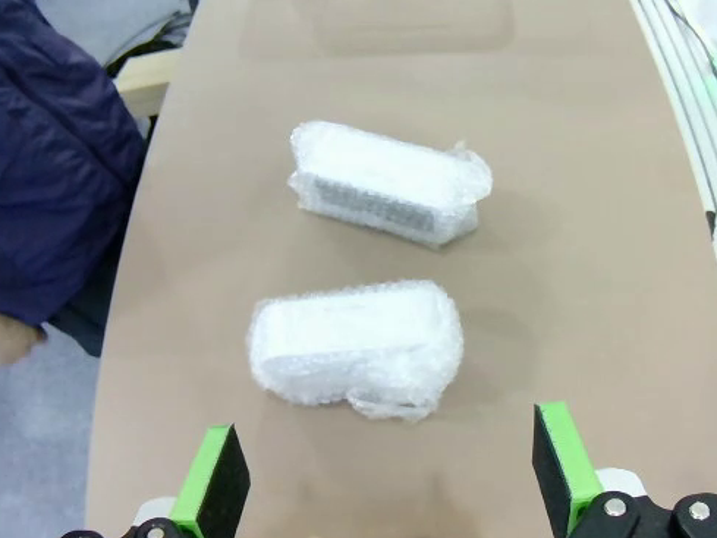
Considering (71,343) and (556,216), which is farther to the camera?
(71,343)

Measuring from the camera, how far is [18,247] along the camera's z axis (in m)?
0.549

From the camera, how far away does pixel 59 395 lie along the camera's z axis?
149.8 cm

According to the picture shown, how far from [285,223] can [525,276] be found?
23.0 centimetres

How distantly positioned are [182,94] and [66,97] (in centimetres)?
14.9

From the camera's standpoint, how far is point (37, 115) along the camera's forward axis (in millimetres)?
510

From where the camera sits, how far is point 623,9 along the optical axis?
0.586m

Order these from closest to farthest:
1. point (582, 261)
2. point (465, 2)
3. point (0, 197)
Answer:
point (582, 261)
point (0, 197)
point (465, 2)

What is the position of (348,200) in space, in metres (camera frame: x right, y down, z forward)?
(-0.009, -0.059, 0.456)

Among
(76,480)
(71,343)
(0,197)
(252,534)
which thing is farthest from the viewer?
(71,343)

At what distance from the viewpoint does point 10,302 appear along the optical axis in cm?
60.2

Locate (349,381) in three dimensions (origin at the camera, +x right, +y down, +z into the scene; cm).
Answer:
(-0.6, 8.0, 37.1)

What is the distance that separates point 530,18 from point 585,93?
0.135 m

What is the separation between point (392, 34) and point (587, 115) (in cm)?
24.9

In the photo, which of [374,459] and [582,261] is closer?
[374,459]

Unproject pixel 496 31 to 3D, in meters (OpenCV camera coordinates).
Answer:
(0.164, -0.287, 0.584)

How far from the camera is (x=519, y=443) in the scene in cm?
40.2

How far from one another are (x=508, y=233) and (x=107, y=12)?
8.052 ft

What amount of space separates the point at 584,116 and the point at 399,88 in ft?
0.668

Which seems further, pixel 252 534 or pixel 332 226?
pixel 332 226

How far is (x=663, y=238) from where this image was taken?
1.494 ft

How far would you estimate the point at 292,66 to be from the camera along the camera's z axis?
594 mm

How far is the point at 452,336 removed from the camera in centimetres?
36.3
